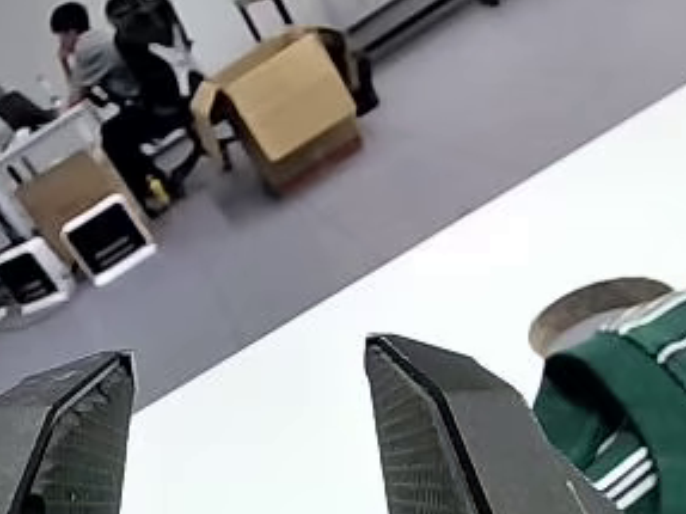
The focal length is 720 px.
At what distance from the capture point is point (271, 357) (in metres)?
0.434

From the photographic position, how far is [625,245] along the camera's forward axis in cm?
38.4

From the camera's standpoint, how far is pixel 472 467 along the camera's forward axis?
0.068m

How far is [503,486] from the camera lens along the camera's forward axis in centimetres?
6.6

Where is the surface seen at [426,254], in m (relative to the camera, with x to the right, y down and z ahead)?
(0.049, -0.001, 0.454)

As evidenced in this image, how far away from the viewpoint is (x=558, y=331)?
0.341 meters

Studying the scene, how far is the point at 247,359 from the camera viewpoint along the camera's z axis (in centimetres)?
44.4

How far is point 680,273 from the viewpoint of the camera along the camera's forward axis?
0.342 m

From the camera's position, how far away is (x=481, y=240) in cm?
43.9

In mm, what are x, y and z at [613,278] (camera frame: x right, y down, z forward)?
(120, 11, 360)

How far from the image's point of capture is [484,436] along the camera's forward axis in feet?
0.235

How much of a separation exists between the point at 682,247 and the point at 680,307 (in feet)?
0.246

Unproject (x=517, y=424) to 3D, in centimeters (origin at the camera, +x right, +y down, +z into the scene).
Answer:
(1.7, 1.7, 7.4)
